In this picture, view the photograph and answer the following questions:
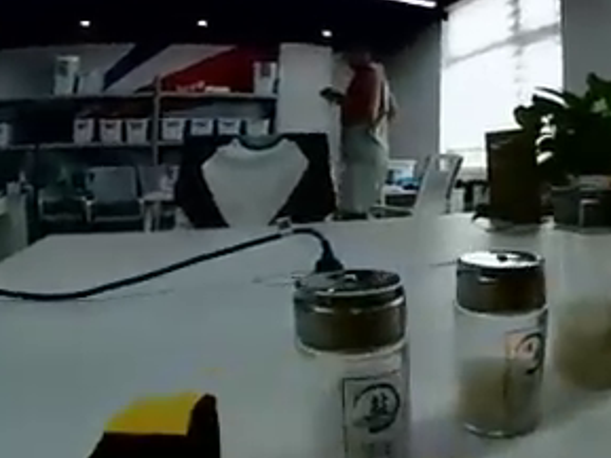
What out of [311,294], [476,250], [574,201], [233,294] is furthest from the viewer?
[476,250]

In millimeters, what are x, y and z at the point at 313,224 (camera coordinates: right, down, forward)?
(22, -11, 1164)

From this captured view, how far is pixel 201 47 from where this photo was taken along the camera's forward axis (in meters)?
5.052

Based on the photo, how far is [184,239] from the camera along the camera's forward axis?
96.0cm

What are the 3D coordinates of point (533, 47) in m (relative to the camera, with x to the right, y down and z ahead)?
(1.710, -1.447, 2.945)

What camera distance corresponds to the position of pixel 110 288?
0.478 m

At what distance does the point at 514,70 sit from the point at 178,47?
387.1 centimetres

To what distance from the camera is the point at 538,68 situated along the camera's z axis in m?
2.922

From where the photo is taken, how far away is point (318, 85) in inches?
206.35

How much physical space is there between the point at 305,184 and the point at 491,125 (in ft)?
9.371

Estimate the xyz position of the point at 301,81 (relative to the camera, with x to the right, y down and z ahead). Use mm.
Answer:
(-115, -1750, 5199)

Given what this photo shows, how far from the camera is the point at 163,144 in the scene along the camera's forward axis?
15.606 feet

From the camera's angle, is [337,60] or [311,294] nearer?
[311,294]

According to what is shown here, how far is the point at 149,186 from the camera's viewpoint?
4690 millimetres

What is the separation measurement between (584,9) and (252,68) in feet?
12.375

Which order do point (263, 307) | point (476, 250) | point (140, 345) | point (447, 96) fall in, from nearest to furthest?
point (140, 345) < point (263, 307) < point (476, 250) < point (447, 96)

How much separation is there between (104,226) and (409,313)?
13.649 feet

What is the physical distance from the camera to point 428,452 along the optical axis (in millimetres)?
187

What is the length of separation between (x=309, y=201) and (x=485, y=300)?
1.062 meters

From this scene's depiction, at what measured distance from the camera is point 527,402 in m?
0.184

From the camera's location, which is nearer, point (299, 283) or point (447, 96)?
point (299, 283)

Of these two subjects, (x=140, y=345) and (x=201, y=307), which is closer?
(x=140, y=345)

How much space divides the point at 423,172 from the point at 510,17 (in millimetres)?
1743
